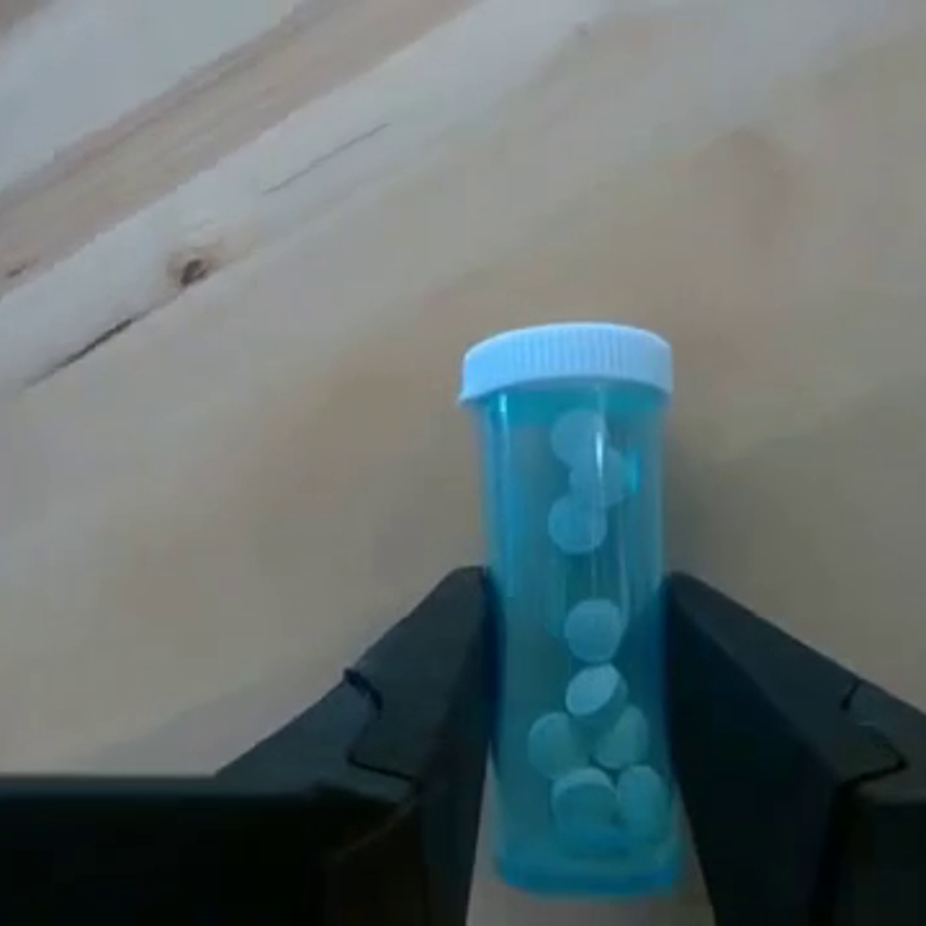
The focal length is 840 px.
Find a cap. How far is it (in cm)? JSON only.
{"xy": [577, 348], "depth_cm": 9.0}
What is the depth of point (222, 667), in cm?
12.1
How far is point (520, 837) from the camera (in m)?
0.09
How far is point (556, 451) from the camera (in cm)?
9.1
